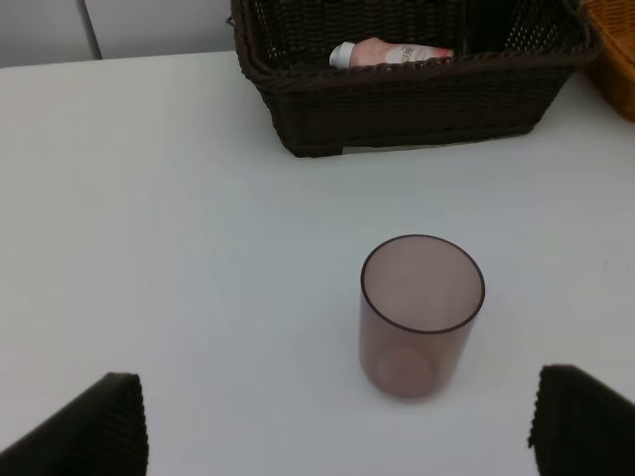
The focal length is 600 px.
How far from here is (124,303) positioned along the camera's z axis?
1.440 feet

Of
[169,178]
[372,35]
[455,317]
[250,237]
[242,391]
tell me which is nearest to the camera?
[455,317]

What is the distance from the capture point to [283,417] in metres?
0.383

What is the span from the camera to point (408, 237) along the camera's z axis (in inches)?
14.12

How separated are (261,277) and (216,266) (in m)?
0.036

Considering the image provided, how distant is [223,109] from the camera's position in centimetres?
58.3

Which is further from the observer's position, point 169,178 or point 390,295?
point 169,178

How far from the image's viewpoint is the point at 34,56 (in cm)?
65.5

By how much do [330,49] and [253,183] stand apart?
0.644 ft

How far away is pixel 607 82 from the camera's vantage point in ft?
1.874

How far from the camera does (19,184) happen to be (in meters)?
0.516

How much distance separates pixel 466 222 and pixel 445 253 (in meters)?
0.139

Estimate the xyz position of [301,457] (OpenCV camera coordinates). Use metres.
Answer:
(-0.009, 0.134, 0.367)

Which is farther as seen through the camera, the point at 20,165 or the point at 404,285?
the point at 20,165

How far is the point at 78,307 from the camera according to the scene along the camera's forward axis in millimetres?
437

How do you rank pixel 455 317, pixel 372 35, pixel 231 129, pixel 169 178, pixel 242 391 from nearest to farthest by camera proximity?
pixel 455 317, pixel 242 391, pixel 169 178, pixel 231 129, pixel 372 35

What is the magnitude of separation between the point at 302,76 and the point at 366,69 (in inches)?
1.93

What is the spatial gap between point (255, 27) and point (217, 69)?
0.094 m

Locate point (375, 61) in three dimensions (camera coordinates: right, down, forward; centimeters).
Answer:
(5.6, -16.5, 57.5)

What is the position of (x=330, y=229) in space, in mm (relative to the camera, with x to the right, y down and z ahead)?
(12, -5, 485)

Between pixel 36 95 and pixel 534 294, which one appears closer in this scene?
pixel 534 294

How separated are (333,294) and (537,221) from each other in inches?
7.08

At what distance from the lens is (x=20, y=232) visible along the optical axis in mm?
482
